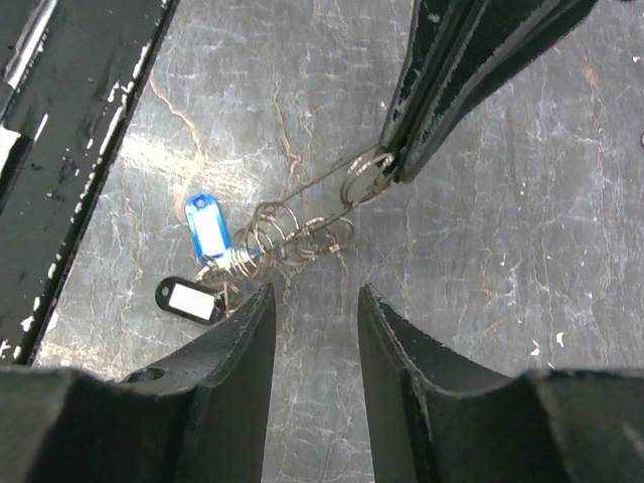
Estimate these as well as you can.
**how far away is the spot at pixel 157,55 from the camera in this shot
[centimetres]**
29.3cm

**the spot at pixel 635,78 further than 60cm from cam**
nope

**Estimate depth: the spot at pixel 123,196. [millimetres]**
277mm

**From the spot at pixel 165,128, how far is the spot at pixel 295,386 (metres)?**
0.192m

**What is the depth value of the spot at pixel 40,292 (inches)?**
10.2in

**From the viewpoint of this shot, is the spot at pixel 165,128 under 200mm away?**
nope

